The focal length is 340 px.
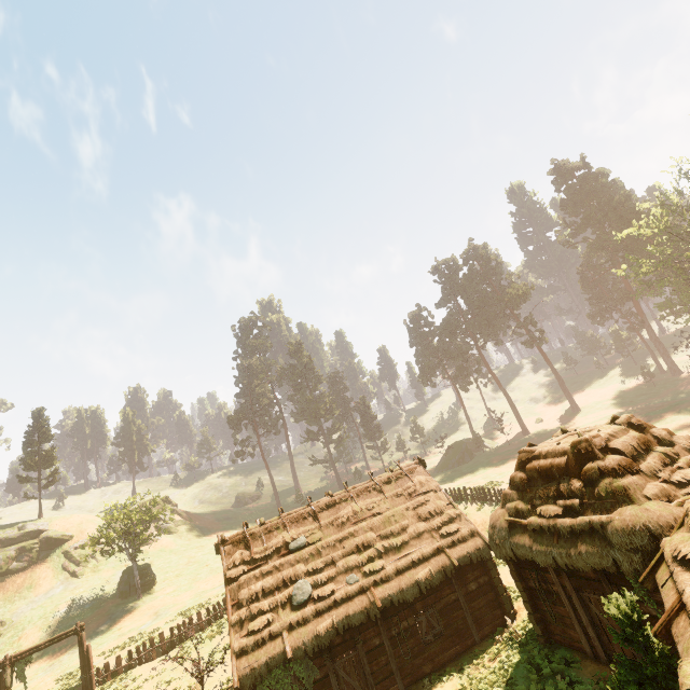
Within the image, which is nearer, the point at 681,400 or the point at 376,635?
the point at 376,635

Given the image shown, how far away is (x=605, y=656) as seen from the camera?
11000mm

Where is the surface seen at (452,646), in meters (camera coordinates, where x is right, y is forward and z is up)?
(4.81, 15.47, -13.51)

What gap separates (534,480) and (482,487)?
65.0ft

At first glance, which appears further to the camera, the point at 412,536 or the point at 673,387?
the point at 673,387

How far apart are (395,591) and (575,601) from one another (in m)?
7.15

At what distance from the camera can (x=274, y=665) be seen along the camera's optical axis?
13.6m

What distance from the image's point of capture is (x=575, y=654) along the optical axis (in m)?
11.8

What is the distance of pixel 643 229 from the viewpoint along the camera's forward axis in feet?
142

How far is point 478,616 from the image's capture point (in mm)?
16125

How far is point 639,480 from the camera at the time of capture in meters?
10.5

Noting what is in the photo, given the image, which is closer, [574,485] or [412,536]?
[574,485]

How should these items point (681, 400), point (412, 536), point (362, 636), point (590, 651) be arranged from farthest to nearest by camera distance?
point (681, 400) → point (412, 536) → point (362, 636) → point (590, 651)

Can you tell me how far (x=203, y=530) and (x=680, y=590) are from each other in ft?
203

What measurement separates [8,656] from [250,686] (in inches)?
706

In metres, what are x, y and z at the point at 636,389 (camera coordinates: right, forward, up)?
(48.26, 57.09, -7.40)

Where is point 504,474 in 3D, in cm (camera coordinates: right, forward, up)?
(1814, 3934, -1482)

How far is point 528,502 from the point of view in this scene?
13.0 m

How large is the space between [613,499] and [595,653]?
558cm

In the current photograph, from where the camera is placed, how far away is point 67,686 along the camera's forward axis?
74.2 ft

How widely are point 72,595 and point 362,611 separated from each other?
4244cm

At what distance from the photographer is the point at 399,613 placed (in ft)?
50.8

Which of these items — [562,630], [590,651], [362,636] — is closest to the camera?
[590,651]
